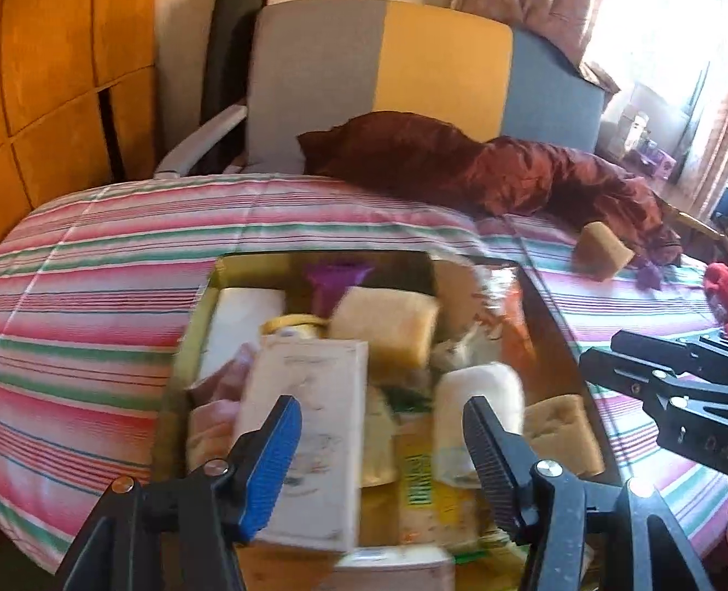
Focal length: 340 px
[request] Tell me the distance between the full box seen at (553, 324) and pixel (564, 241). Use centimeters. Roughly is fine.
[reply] Approximately 27 cm.
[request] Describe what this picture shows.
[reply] Black gripper fingers reach over an open bin packed with assorted items on a striped cloth, with a bunched dark red fabric and a padded backrest behind it near a bright window.
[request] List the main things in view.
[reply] There is an open bin of mixed items, a striped cloth, a dark red fabric, a grey, yellow and blue backrest, and black gripper fingers.
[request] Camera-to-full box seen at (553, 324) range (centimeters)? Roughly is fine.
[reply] Approximately 24 cm.
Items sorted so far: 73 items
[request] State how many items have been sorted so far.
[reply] 73 items have been sorted so far.
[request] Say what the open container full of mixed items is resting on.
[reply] A striped cloth.
